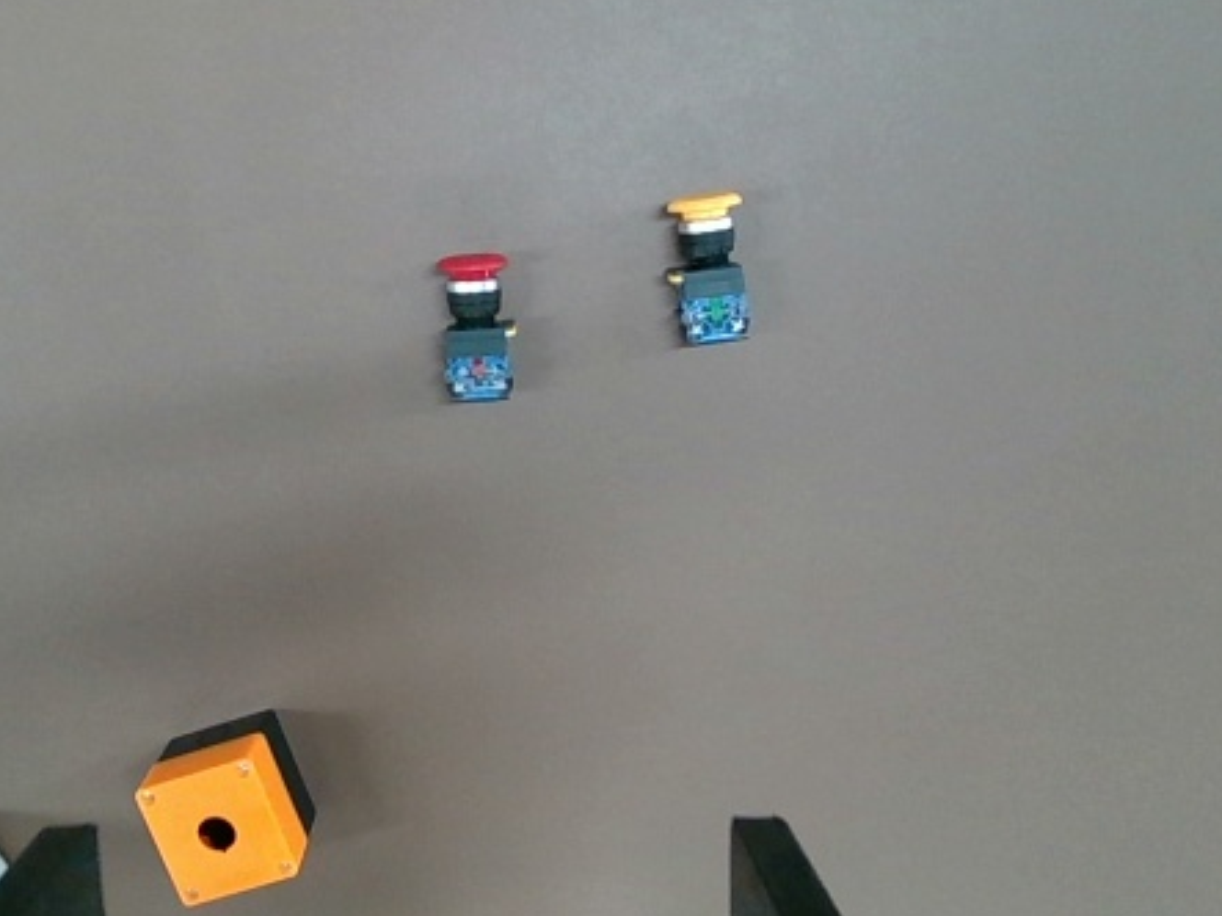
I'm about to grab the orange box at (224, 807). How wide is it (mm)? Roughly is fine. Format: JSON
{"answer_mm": 89}
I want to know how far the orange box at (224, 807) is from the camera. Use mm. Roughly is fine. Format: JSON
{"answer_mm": 597}
